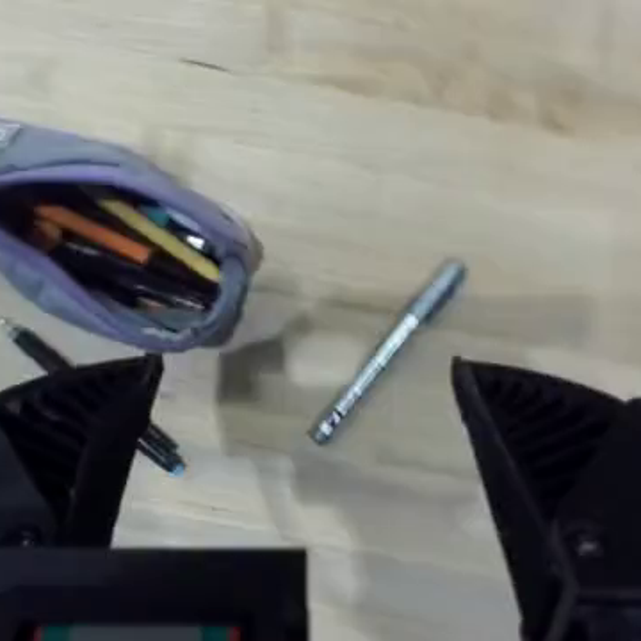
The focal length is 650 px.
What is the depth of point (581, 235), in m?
0.41
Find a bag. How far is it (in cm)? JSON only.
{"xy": [77, 241], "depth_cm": 37.8}
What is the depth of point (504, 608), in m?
0.40
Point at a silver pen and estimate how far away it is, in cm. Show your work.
Location: (389, 349)
Endpoints: (313, 440), (461, 262)
Size in the image = sqrt((461 - 313)^2 + (440 - 262)^2) = 231 px
Physical size ≈ 14.1 cm
Depth = focal length * physical size / size in the image = 650 * 14.1 / 231 = 39.7 cm
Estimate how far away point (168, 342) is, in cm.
33.3
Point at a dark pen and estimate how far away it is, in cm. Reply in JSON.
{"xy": [41, 351], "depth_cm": 40.5}
